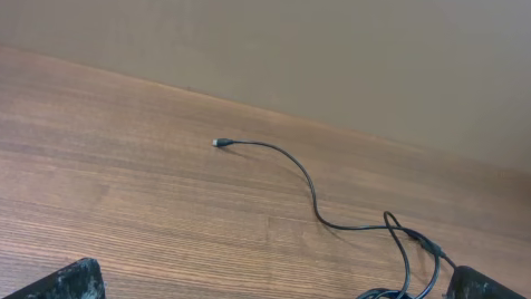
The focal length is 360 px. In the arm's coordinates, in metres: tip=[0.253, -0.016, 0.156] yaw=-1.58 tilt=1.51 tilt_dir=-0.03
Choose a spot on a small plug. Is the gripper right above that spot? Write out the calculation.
Small plug: pixel (221, 142)
Where the gripper would land: below the image
Offset right in the image ≈ -0.034 m
Offset up in the image ≈ 0.360 m
Image right, in the arm's axes = (cos(yaw), sin(yaw)) = (cos(-1.58), sin(-1.58)) = (-0.009, -1.000)
Image up, in the arm's axes = (-sin(yaw), cos(yaw)) = (1.000, -0.009)
Move = offset right * image right + offset up * image up = -0.034 * (-0.009, -1.000) + 0.360 * (1.000, -0.009) = (0.360, 0.031) m
Goal = tip + move = (0.253, -0.016) + (0.360, 0.031) = (0.613, 0.015) m
Length of the move = sqrt(0.360^2 + 0.031^2) = 0.361 m
Lined up (within 0.02 m)? 0.361 >= 0.02, so no
